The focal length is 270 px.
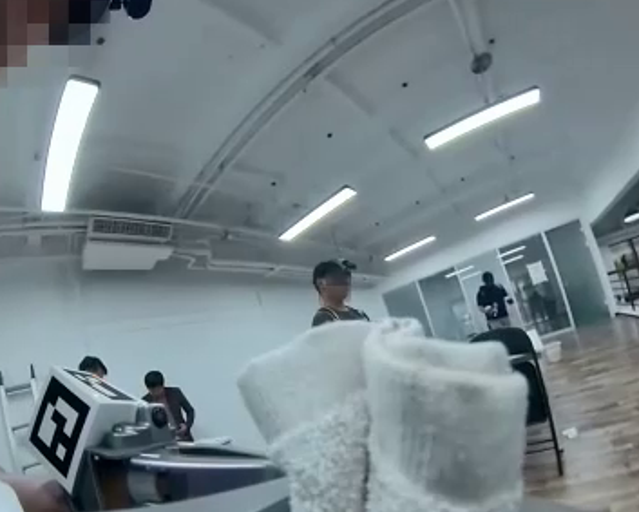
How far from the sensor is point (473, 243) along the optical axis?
5.213 metres

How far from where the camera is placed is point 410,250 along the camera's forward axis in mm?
5929

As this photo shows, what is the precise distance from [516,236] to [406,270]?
8.101 feet

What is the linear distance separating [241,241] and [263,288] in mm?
892

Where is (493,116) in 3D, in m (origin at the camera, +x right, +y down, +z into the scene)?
(1.570, -1.471, 2.329)

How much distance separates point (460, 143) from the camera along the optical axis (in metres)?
4.074

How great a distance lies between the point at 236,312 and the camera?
4.258 meters

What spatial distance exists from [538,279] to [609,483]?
489.8 centimetres

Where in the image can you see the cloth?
[386, 489]

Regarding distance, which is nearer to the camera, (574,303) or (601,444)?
(601,444)

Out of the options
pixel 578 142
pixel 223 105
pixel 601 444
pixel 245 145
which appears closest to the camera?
pixel 601 444

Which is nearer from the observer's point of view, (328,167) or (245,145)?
(245,145)

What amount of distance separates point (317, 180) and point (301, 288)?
218.1cm

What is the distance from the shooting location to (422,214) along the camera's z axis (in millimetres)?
5709

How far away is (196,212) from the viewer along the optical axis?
4040mm

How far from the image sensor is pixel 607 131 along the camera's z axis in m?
2.586

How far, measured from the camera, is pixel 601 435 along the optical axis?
910mm

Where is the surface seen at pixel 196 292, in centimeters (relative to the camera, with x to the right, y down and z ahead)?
(-179.0, 45.3, 396.1)
